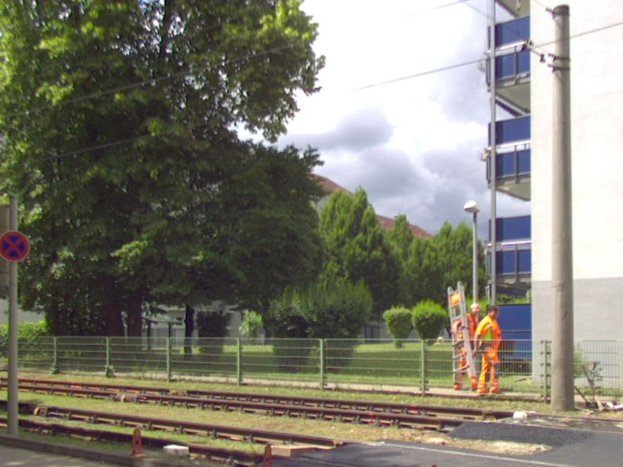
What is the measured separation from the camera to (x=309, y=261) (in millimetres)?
25236

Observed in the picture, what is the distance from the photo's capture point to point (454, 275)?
75.7 meters

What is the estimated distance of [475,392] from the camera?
14380mm

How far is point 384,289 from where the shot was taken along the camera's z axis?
61.0 meters

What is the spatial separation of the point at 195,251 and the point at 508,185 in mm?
9290

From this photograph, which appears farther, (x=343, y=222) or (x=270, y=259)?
(x=343, y=222)

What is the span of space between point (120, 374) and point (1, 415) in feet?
28.5

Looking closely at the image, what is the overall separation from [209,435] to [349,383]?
7.75m

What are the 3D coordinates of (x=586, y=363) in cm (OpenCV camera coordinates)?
(478, 220, 1301)

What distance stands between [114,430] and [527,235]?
13721 mm

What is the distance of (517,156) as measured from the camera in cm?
2180

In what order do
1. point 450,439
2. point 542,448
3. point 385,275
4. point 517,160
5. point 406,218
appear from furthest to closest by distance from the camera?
point 406,218 > point 385,275 > point 517,160 > point 450,439 > point 542,448

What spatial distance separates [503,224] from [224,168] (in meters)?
8.57

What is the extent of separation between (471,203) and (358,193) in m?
48.6

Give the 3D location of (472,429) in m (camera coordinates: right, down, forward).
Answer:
(2.26, 2.67, 10.37)

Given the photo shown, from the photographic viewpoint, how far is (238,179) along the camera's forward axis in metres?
23.4

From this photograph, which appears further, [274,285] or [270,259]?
[274,285]

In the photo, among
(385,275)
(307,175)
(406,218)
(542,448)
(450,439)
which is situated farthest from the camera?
(406,218)

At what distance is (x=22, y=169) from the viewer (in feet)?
85.0

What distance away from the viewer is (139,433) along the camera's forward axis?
11.3m

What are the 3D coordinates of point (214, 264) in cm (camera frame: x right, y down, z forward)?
(-323, 100, 2489)

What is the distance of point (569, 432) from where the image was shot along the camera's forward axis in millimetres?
9670

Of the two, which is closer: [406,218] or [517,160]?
[517,160]
